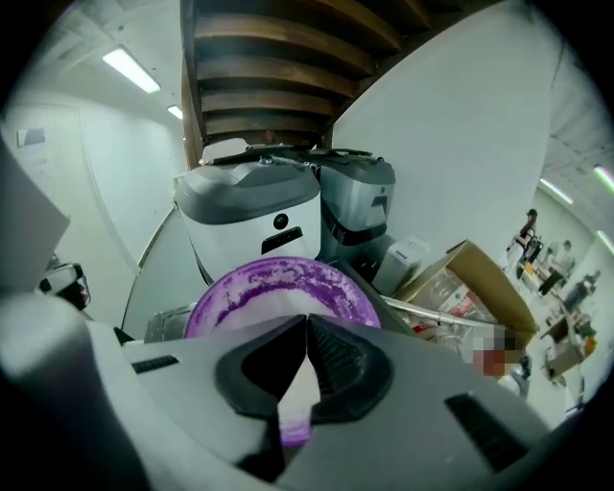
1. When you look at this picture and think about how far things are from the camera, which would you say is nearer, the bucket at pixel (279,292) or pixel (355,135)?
The bucket at pixel (279,292) is in front.
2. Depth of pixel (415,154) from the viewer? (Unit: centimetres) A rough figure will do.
74 centimetres.
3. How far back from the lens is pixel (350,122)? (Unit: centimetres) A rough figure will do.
That's 108 centimetres.
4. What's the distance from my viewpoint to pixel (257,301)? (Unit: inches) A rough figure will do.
That's 7 inches.
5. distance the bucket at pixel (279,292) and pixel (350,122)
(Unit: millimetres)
About 1543 millimetres, straight-line.
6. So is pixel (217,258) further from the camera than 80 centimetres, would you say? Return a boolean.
false
